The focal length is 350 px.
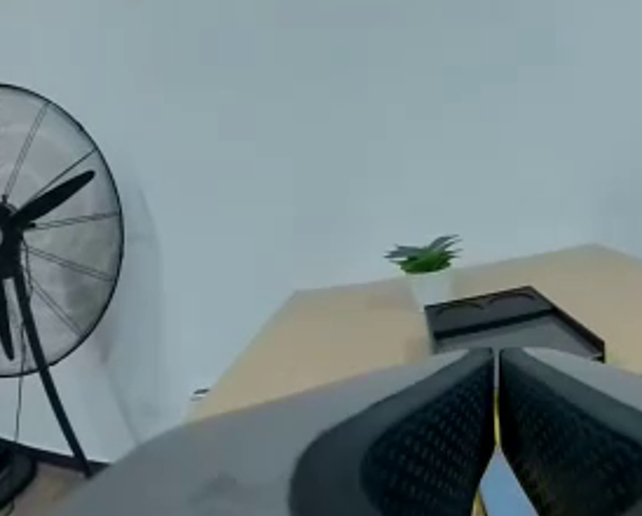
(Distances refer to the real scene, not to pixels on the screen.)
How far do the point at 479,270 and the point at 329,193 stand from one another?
0.499m

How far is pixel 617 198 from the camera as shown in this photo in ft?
2.905

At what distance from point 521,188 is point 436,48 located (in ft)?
1.718

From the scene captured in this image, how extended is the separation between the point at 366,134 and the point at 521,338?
0.771 meters

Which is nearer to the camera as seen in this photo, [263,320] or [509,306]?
[509,306]

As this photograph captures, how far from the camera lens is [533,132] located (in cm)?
90.7

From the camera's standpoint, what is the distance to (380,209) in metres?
1.059

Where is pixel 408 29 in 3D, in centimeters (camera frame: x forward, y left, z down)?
(92.9, -21.5, -69.0)

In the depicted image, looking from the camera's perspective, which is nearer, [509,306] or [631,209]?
[509,306]

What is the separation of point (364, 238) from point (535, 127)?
25.26 inches

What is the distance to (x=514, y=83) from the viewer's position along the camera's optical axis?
88.8 cm

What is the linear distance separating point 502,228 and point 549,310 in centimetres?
60.0

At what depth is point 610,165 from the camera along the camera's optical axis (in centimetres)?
86.8

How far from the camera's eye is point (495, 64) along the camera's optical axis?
0.889m

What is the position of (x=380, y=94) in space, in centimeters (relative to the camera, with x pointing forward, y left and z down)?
(98.8, -14.9, -47.7)

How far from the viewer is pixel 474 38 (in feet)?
2.913

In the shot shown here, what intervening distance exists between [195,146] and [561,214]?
1176 millimetres

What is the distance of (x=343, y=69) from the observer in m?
0.998

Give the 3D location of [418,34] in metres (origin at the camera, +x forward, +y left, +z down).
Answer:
(0.925, -0.245, -0.676)

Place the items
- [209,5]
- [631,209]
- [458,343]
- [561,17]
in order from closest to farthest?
[458,343], [561,17], [631,209], [209,5]

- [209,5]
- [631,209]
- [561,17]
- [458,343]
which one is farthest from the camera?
[209,5]

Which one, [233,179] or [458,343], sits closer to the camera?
[458,343]

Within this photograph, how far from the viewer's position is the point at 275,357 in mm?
724
